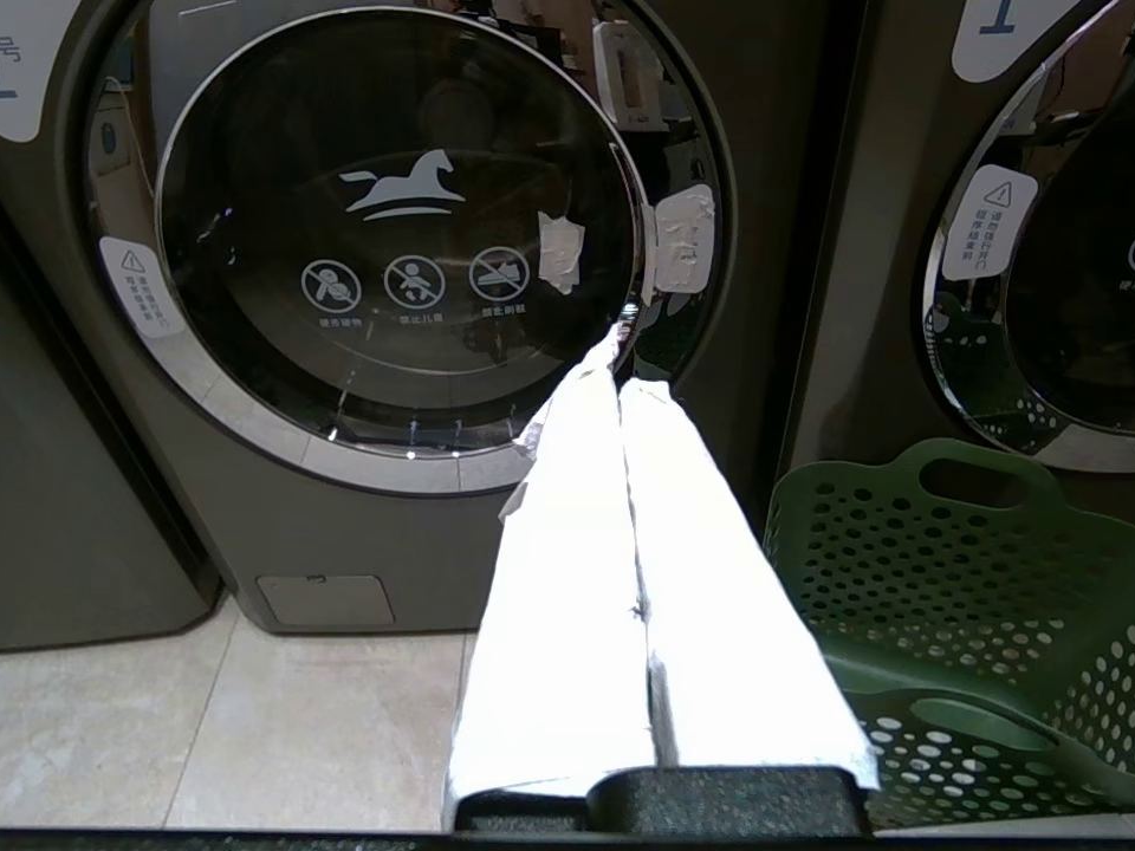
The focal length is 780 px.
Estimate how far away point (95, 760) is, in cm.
98.4
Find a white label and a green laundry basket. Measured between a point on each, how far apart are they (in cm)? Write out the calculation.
White label: pixel (999, 193), depth ≈ 61.0 cm
Green laundry basket: pixel (1010, 624), depth ≈ 86.9 cm
Gap in the image plane ≈ 44.0 cm
Depth gap = 86.9 - 61.0 = 25.9 cm
Total distance = sqrt(gap in the image plane^2 + depth gap^2) = sqrt(44.0^2 + 25.9^2) = 51.1 cm
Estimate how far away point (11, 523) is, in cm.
90.9
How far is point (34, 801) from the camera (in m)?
0.952
